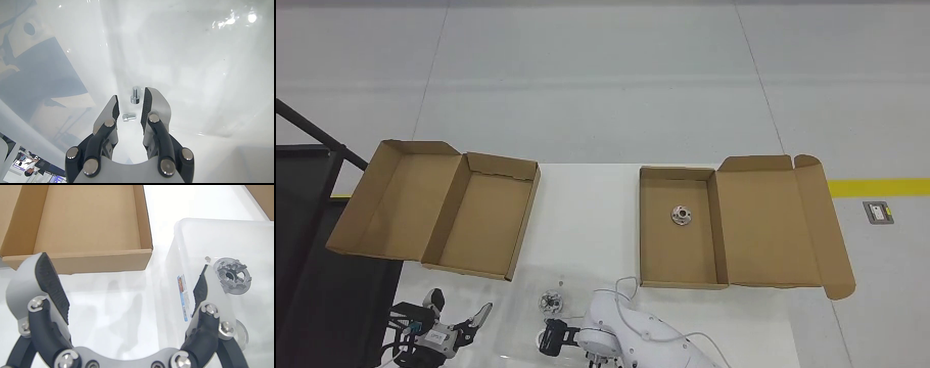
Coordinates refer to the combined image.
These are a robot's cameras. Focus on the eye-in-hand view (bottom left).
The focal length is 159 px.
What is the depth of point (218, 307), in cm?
8.6
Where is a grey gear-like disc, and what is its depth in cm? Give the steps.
Pixel: (232, 277)
Opposite edges: (225, 258), (242, 293)
Size in pixels = √((242 - 225)² + (293 - 258)²) = 39 px
Real size ≈ 5.8 cm
Distance from the camera = focal length · real size / size in pixels = 159 · 5.8 / 39 = 23.6 cm
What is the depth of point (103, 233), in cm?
31.9
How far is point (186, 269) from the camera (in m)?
0.189
